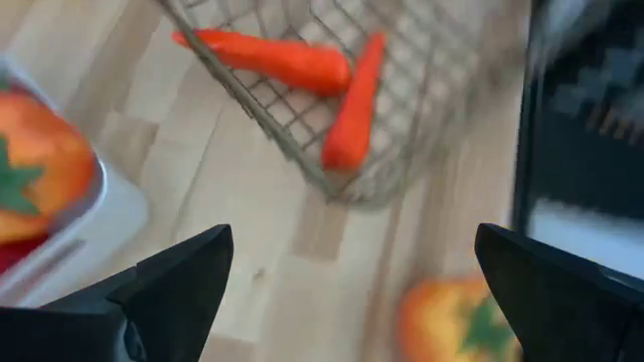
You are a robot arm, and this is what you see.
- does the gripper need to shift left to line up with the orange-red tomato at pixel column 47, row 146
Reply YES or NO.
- YES
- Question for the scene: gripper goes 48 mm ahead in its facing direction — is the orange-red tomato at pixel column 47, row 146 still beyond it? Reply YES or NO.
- YES
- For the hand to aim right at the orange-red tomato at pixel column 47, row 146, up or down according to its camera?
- Up
